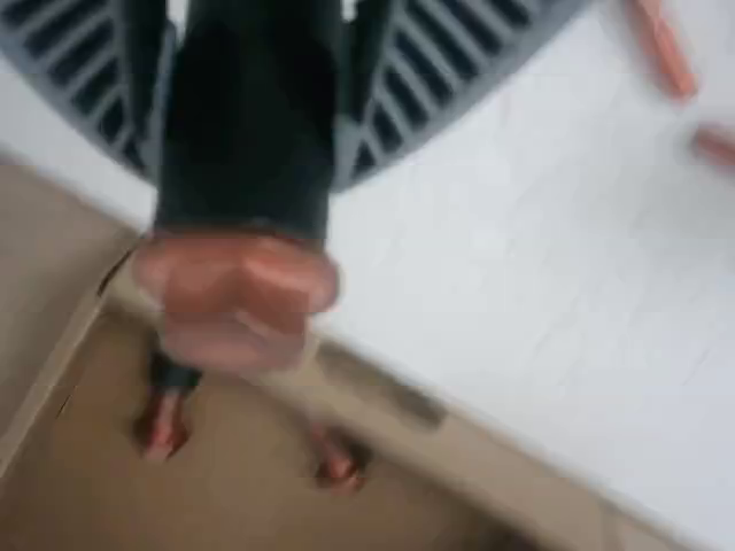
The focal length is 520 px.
**How far apart are the surface at (277, 106) and the surface at (48, 534) in real space, point to point in millimetres?**
283

**What is the distance between the surface at (208, 247) and the dark sleeve near (245, 115), measured point to point in millimetres?**
21

**Depth estimate for the dark sleeve near (245, 115), please. (in millimetres)**
78

**So how far away from us is the surface at (207, 82) in this picture in millimetres?**
79

**Tell me how far into the scene the surface at (48, 534) sits, measured from the camera. (in millimetres)**
259

**How far away from the viewer does the surface at (277, 106) sit in millimetres?**
79

**Estimate how far from the lens the surface at (216, 74) is. (in millimetres)**
79

